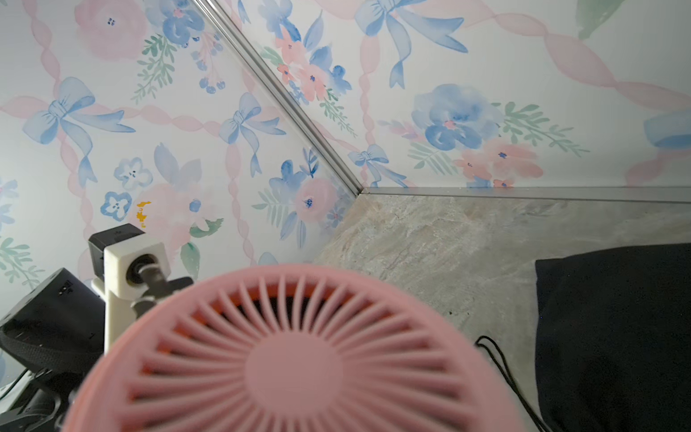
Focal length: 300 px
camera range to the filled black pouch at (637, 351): 12.2in.
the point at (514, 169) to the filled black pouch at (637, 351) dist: 12.0in.
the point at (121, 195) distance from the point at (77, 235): 4.9in.
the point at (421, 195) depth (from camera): 30.3in.
